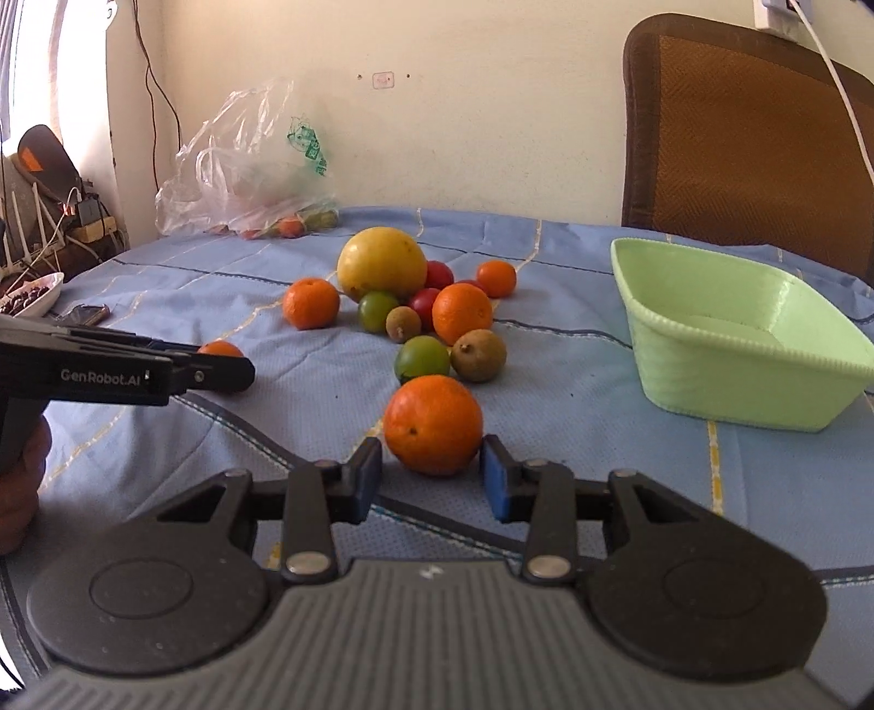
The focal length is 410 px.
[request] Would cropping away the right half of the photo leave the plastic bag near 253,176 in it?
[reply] yes
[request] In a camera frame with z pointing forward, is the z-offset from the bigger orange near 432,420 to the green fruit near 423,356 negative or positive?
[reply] positive
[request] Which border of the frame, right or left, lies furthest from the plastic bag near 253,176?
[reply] right
